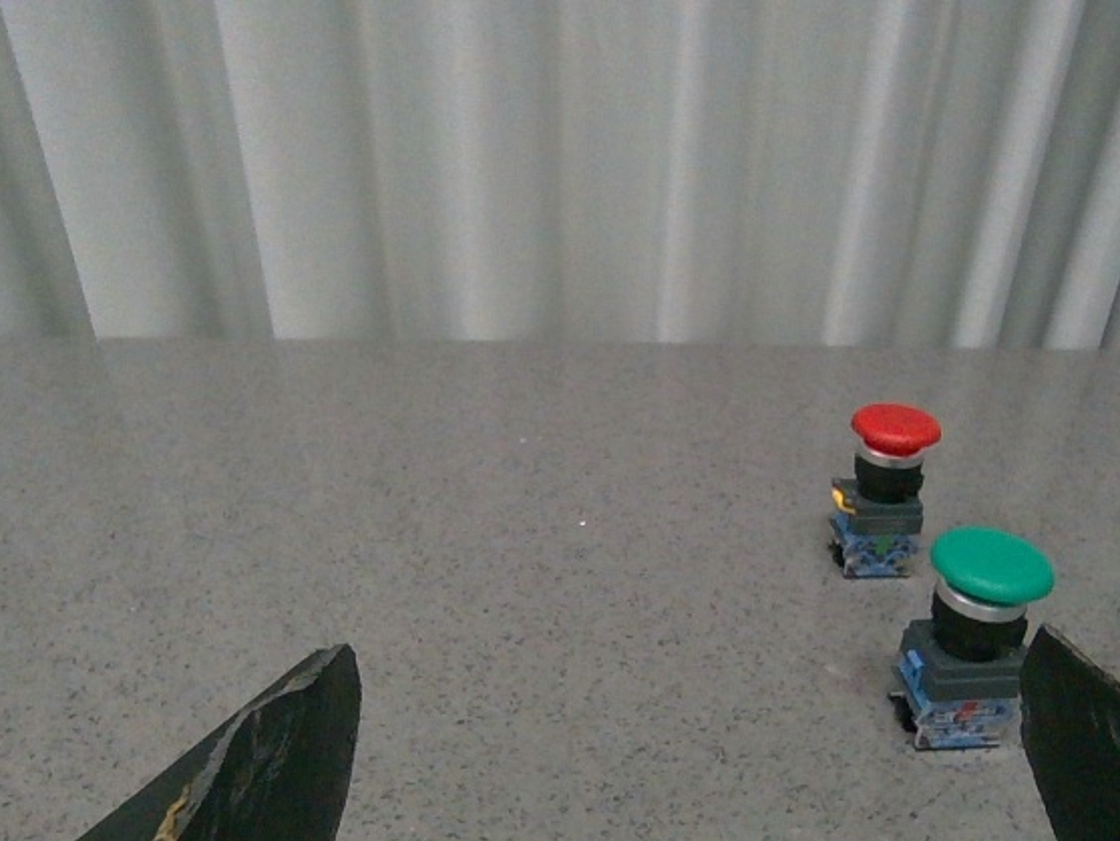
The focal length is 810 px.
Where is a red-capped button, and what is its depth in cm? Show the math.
Location: (895, 431)
Edges: (853, 429), (940, 429)
Apparent span = 940 - 853 = 87 px
Actual span ≈ 3.8 cm
Distance = focal length × actual span / apparent span = 810 × 3.8 / 87 = 35.4 cm
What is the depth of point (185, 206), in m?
0.65
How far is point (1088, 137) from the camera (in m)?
0.61
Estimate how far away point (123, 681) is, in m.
0.32
